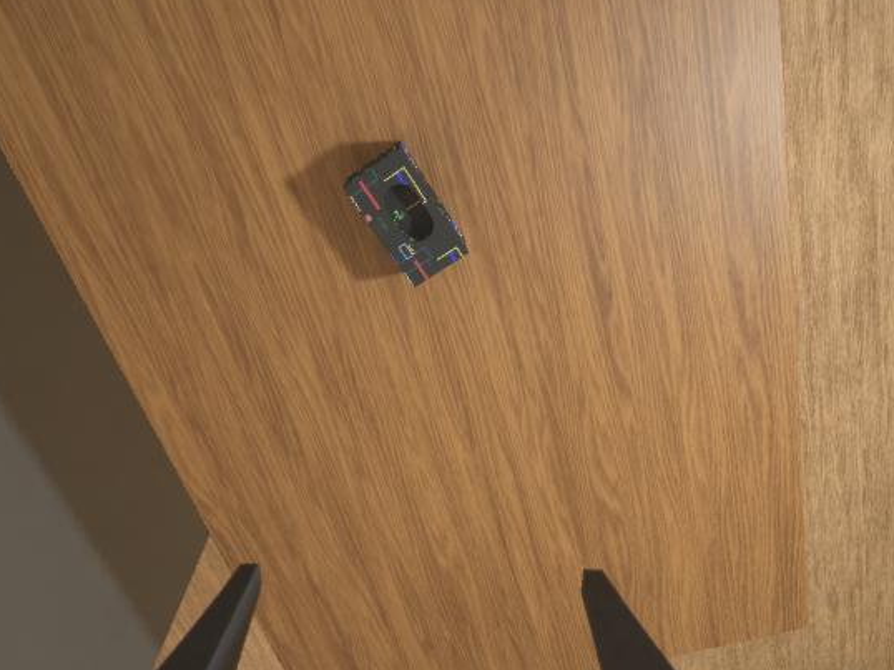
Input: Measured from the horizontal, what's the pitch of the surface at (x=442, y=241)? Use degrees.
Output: 0 deg
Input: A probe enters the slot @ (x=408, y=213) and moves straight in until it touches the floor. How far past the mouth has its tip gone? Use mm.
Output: 14 millimeters
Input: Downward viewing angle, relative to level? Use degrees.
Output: 67 deg
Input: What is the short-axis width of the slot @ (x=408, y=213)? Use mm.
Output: 22 millimeters
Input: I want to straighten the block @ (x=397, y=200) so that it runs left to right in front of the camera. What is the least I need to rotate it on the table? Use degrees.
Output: 57 deg
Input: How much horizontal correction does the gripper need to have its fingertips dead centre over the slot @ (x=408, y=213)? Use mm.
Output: 6 millimeters
